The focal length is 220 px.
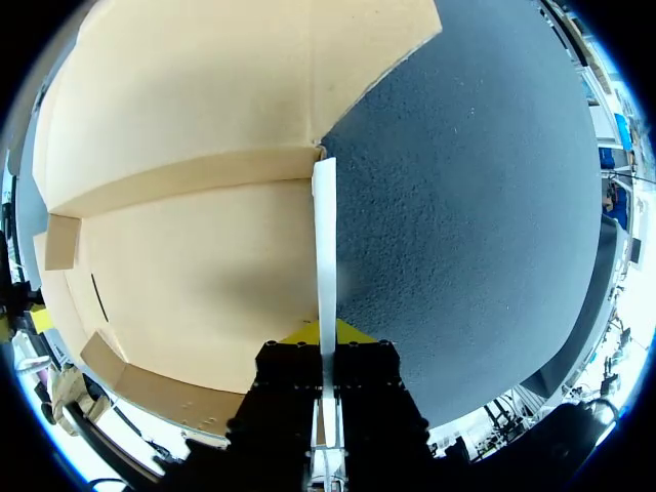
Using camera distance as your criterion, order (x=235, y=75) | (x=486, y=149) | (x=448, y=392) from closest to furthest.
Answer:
(x=235, y=75) → (x=486, y=149) → (x=448, y=392)

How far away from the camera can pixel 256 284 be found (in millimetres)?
99

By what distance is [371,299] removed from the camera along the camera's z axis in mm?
108

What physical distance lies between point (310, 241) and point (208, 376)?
0.116 metres

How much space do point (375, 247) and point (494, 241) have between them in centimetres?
8.1

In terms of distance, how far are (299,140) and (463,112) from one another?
0.094 meters

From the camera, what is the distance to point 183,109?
7.2cm

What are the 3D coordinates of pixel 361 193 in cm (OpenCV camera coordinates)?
(1.4, -2.4, 9.5)

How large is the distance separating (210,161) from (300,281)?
7.0 cm

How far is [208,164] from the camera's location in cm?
8.1

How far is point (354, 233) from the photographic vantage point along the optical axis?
0.325 feet

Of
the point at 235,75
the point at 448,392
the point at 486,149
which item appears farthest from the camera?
the point at 448,392

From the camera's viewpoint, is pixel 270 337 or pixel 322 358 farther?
pixel 270 337

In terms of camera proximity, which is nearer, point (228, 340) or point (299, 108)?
point (299, 108)

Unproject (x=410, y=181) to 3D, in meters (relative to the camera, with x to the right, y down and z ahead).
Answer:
(0.038, -0.031, 0.095)

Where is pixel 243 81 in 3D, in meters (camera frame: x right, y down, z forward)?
(-0.040, -0.076, 0.072)

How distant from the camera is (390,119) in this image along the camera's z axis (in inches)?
3.43

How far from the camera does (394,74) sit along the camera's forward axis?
3.18 inches

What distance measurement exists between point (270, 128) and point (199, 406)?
6.56 inches

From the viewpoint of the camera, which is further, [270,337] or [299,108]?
[270,337]

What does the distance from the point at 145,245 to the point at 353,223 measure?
0.381 ft

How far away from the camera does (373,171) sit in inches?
3.65

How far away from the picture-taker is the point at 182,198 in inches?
3.34
